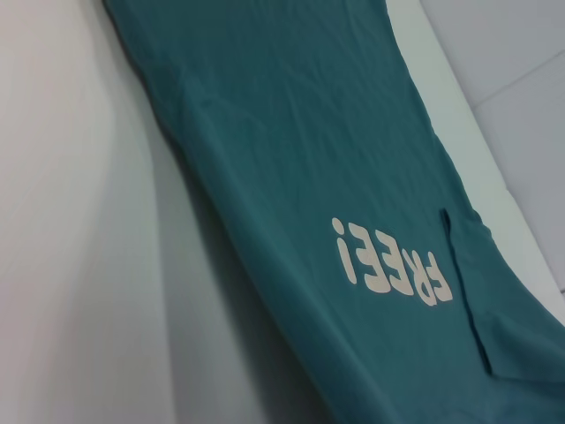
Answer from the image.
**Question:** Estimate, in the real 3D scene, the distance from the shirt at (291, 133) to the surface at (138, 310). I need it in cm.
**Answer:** It's about 21.5 centimeters.

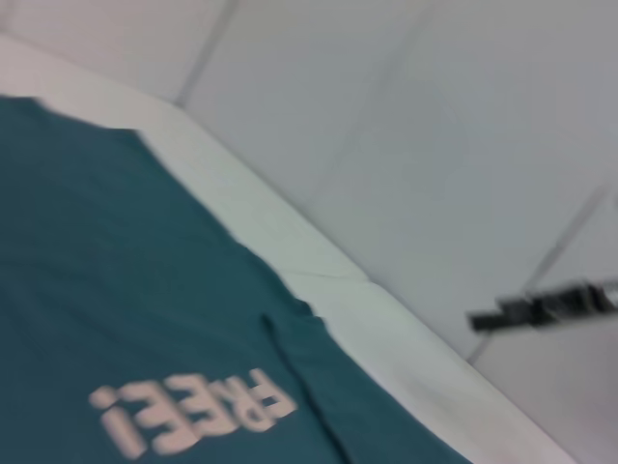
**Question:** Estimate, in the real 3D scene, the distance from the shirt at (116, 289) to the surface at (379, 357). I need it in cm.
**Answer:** It's about 34.0 centimeters.

